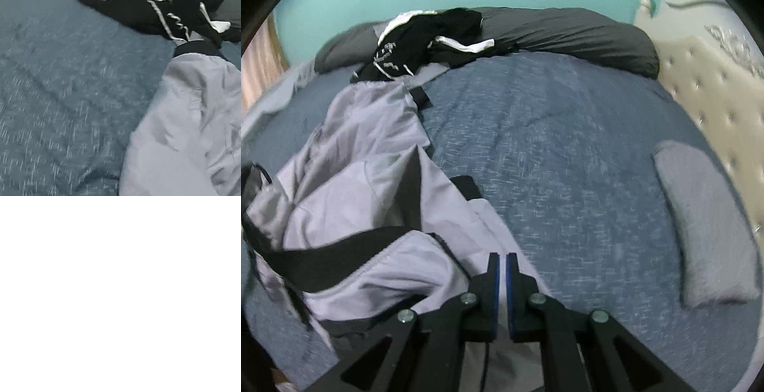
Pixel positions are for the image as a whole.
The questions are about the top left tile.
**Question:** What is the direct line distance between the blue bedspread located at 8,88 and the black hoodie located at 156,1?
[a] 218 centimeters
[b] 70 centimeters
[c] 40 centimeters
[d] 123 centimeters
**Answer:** [c]

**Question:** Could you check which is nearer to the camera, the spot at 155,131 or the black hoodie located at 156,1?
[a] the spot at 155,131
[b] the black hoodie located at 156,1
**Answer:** [a]

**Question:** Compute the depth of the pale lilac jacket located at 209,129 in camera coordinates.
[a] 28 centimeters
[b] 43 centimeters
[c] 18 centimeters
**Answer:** [a]

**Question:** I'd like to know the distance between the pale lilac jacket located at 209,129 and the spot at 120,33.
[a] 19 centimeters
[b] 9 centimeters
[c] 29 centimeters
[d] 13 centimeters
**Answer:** [c]

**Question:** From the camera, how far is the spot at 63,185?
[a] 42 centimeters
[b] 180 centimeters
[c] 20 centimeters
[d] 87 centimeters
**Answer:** [c]

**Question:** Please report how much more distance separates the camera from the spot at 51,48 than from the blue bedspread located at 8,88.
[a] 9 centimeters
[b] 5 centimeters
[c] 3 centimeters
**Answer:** [a]

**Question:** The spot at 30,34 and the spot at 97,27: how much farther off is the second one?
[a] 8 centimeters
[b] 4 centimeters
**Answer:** [a]

